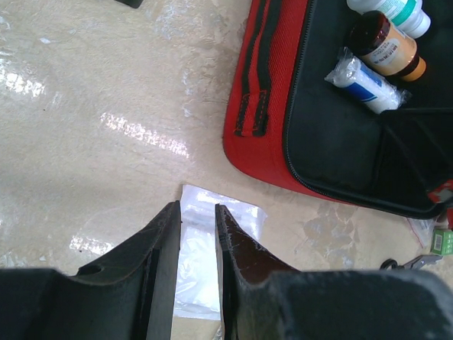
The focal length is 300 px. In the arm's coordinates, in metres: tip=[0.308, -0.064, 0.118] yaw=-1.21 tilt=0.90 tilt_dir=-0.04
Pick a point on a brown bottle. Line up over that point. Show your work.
Brown bottle: pixel (386, 49)
Going straight down, the gripper lands at: (144, 184)
Offset right in the image ≈ 0.230 m
Offset up in the image ≈ 0.130 m
Image right, in the arm's axes = (cos(yaw), sin(yaw)) = (cos(-1.21), sin(-1.21)) = (0.353, -0.936)
Image up, in the arm's axes = (-sin(yaw), cos(yaw)) = (0.936, 0.353)
Move = offset right · image right + offset up · image up = 0.230 · (0.353, -0.936) + 0.130 · (0.936, 0.353) = (0.203, -0.169) m
New position = tip + move = (0.308, -0.064) + (0.203, -0.169) = (0.511, -0.233) m
Distance to move = √(0.203² + (-0.169)²) = 0.264 m
Already lined up (within 0.02 m)? 0.264 ≥ 0.02, so no
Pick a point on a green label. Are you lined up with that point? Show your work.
Green label: pixel (404, 14)
Going straight down, the gripper lands at: (144, 184)
Offset right in the image ≈ 0.260 m
Offset up in the image ≈ 0.170 m
Image right, in the arm's axes = (cos(yaw), sin(yaw)) = (cos(-1.21), sin(-1.21)) = (0.353, -0.936)
Image up, in the arm's axes = (-sin(yaw), cos(yaw)) = (0.936, 0.353)
Move = offset right · image right + offset up · image up = 0.260 · (0.353, -0.936) + 0.170 · (0.936, 0.353) = (0.251, -0.183) m
New position = tip + move = (0.308, -0.064) + (0.251, -0.183) = (0.559, -0.247) m
Distance to move = √(0.251² + (-0.183)²) = 0.311 m
Lined up (within 0.02 m)? 0.311 ≥ 0.02, so no
